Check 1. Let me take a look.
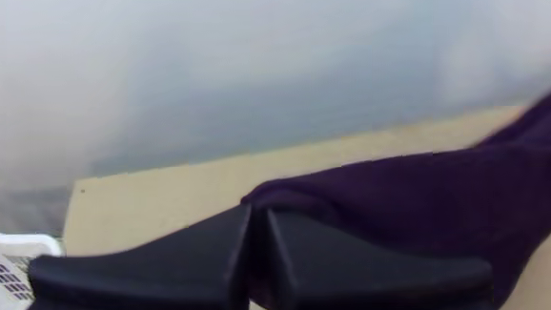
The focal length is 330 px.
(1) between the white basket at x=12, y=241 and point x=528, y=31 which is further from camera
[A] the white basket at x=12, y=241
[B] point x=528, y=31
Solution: [B]
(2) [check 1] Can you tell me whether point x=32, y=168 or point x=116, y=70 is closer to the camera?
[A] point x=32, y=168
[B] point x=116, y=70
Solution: [B]
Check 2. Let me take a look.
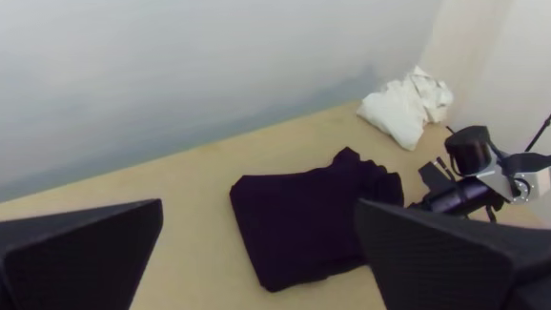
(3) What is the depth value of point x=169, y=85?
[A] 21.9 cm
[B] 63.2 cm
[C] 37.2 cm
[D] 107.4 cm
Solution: [B]
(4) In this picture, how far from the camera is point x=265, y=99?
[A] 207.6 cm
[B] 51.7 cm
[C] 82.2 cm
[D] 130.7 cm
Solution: [C]
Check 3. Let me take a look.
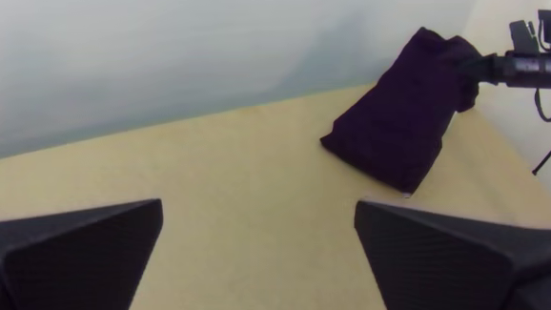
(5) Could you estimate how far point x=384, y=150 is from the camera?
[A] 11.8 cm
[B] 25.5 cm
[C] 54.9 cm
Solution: [C]
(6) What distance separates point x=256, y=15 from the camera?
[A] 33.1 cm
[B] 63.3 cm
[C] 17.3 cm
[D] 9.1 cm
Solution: [B]
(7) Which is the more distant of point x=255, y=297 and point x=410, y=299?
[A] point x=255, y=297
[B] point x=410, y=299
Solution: [A]
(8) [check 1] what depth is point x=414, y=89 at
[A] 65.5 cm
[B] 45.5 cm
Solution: [A]
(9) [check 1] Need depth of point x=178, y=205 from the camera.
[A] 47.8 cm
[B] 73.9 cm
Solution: [A]
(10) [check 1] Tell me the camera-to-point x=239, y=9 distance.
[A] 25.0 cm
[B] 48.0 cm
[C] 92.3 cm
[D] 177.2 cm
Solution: [B]
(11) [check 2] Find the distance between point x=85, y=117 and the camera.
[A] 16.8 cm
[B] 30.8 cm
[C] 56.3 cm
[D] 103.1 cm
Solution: [C]
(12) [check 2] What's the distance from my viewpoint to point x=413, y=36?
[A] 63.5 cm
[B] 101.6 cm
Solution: [B]
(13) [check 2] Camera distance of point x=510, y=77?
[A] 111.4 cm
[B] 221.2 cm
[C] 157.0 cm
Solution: [C]
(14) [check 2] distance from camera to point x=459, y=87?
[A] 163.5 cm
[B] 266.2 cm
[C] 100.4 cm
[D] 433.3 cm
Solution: [A]
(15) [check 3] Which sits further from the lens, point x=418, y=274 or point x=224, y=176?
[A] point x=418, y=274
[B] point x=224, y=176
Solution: [B]
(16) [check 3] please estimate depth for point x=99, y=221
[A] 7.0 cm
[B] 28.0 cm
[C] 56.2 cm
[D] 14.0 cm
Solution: [A]
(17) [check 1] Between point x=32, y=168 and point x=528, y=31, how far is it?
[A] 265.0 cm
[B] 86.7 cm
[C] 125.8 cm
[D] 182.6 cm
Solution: [C]
